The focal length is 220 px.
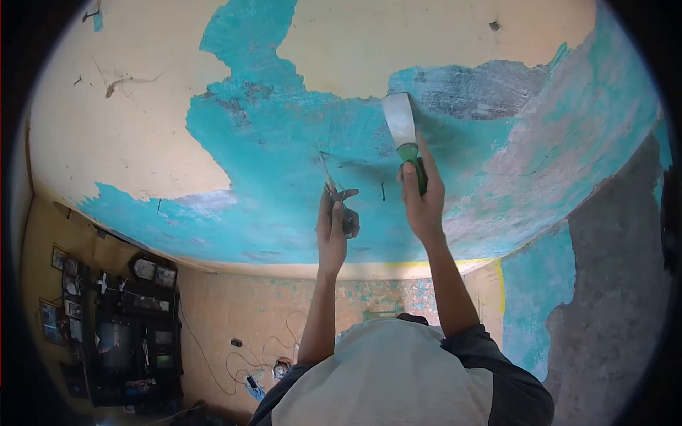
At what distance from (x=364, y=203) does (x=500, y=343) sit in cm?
153.8

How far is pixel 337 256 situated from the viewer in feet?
1.244

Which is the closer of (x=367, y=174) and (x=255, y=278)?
(x=367, y=174)

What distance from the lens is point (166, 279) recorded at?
2056mm

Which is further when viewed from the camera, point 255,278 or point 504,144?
point 255,278

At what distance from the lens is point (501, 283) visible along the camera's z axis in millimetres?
1227

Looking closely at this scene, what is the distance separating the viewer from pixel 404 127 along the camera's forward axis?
0.945 feet

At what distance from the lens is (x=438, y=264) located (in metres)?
0.354

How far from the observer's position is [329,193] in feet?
1.319

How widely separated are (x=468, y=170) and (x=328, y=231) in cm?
33.4

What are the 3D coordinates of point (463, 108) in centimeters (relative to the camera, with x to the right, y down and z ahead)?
(18.5, -17.4, 27.2)

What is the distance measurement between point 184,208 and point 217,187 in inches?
10.16

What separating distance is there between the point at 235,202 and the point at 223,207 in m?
0.069

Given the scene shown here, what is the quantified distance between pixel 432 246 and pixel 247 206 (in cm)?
52.1

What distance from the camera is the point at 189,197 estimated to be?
558 millimetres

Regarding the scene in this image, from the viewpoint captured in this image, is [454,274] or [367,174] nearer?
[454,274]

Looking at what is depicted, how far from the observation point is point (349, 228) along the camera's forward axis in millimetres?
417

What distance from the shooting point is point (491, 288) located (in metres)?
1.397

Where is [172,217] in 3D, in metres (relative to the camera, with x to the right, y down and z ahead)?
(-0.708, -0.011, 0.692)

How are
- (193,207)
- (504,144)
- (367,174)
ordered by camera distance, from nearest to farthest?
1. (504,144)
2. (367,174)
3. (193,207)

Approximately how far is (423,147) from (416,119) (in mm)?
55

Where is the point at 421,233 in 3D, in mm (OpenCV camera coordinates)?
(122, 21, 333)

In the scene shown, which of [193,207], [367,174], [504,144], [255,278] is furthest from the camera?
[255,278]
